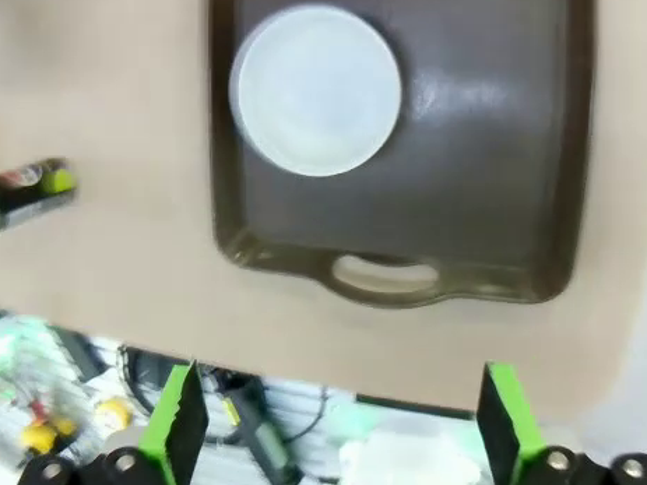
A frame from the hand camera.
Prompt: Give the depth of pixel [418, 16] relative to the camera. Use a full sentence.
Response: The camera depth at pixel [418, 16] is 34.1 cm.

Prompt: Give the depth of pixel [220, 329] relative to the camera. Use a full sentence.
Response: The camera depth at pixel [220, 329] is 48.4 cm.

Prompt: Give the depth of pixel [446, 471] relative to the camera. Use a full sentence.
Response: The camera depth at pixel [446, 471] is 57.3 cm.

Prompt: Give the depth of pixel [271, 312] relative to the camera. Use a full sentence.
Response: The camera depth at pixel [271, 312] is 46.0 cm.

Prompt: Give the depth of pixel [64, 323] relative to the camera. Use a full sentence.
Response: The camera depth at pixel [64, 323] is 55.2 cm.

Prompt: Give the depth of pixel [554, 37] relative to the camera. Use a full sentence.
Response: The camera depth at pixel [554, 37] is 31.9 cm.

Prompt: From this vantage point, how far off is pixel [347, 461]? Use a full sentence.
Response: Relative to the camera, pixel [347, 461] sits at a depth of 64.0 cm.

